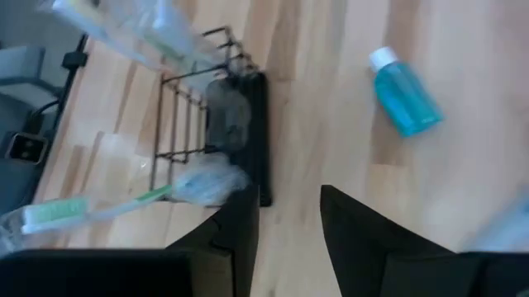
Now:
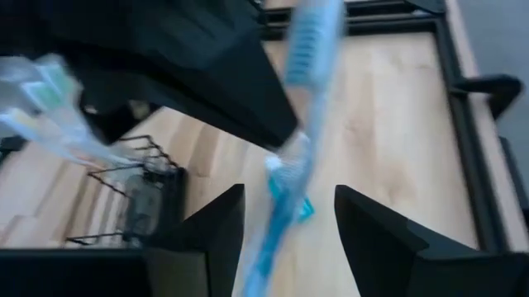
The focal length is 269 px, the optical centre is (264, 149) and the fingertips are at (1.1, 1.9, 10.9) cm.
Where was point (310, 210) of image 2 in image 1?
[432, 118]
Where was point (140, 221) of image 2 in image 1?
[231, 134]
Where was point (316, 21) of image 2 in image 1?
out of view
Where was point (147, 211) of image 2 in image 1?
[239, 122]
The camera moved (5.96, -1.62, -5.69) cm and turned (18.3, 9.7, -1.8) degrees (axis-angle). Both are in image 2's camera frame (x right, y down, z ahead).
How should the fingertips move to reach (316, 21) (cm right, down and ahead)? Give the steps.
Same point in image 1: out of view, so can't triangulate
Depth by eye: about 9.3 cm
Right of the camera = (x - centre x) * depth / focal length = (316 - 264) * 9.3 / 269 = 1.8 cm
Down from the camera = (y - centre y) * depth / focal length = (21 - 149) * 9.3 / 269 = -4.4 cm
From the fingertips = (right, down, depth) - fingertips = (1.8, -4.4, 9.3) - (1.1, 1.9, 10.9) = (0.7, -6.3, -1.6) cm
Would the fingertips close on that exact spot? no
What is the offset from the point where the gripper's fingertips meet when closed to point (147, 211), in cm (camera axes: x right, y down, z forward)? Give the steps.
Same point in image 1: (239, 122)
Lens distortion: small
With the camera's turn undone = (239, 122) rotated by (-18.3, -9.7, 1.8) degrees = (190, 208)
Parallax in x = 190 - 147 = 43 px
Pixels from centre = 190 - 264 = -74 px
Depth = (focal length * move right - pixels from centre * move ahead) / parallax = (269 * 5.96 - (-74) * (-5.69)) / 43 = (1603.24 - 421.06) / 43 = 1182.18 / 43 = 27.5 cm
Right of the camera = (x - centre x) * depth / focal length = (147 - 264) * 27.5 / 269 = -12.0 cm
Down from the camera = (y - centre y) * depth / focal length = (211 - 149) * 27.5 / 269 = 6.3 cm
From the fingertips = (right, down, depth) - fingertips = (-12.0, 6.3, 27.5) - (1.1, 1.9, 10.9) = (-13.1, 4.4, 16.6) cm
Would the fingertips close on that exact spot? no
